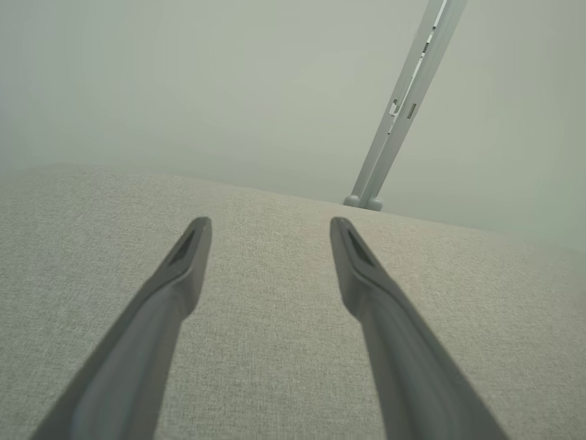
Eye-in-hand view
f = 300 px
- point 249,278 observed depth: 29.2 cm
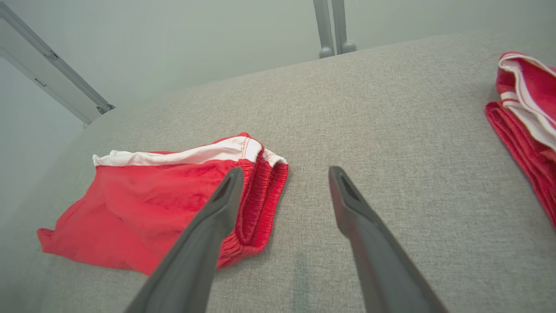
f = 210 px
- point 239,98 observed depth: 36.2 cm
